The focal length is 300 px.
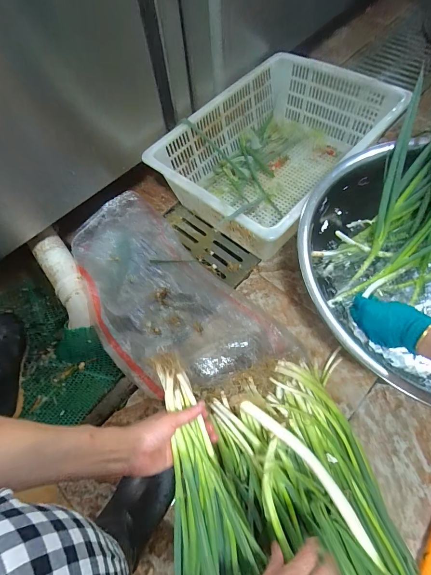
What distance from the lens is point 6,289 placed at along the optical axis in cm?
81.3

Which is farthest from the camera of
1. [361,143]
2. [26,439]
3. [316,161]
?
[316,161]

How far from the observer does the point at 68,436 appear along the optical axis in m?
0.337

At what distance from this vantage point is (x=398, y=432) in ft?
1.900

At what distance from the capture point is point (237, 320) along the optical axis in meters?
0.697

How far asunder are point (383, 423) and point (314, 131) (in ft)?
2.748

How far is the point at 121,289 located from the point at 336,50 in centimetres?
133.1

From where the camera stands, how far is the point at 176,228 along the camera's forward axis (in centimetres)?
88.2

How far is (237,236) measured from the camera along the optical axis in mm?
768

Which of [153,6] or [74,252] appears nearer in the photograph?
[153,6]

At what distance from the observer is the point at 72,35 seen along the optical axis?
1.832 ft

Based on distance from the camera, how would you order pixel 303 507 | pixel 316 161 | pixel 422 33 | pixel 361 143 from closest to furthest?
pixel 303 507, pixel 361 143, pixel 316 161, pixel 422 33

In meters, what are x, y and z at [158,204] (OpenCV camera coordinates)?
(-0.168, -0.245, 0.896)

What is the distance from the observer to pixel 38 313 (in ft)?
2.530

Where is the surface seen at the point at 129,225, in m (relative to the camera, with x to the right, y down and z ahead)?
(-0.236, -0.169, 0.833)

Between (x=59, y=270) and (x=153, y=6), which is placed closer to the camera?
(x=153, y=6)

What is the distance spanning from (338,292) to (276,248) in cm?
22.4

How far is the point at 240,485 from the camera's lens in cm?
50.6

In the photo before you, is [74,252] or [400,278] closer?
[400,278]

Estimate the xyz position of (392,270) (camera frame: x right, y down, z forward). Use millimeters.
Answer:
(341, -33, 587)

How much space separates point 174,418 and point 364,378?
42.5 centimetres

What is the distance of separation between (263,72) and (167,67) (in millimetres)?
372

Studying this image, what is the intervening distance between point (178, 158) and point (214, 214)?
0.195 meters
